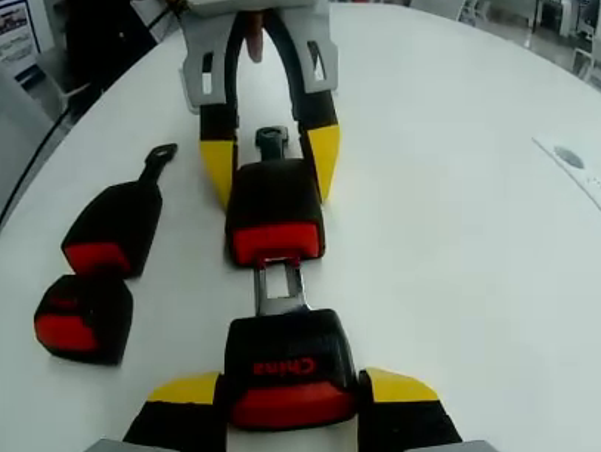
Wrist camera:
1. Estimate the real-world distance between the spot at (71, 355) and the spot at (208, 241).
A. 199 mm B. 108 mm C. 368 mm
B.
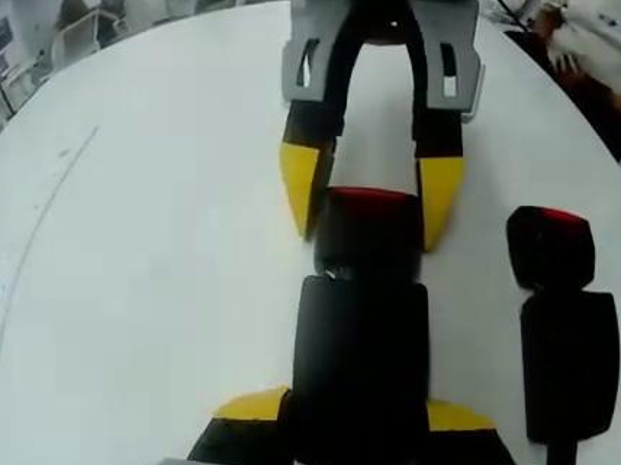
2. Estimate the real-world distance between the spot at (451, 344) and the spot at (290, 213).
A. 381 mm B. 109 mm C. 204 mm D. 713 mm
B.
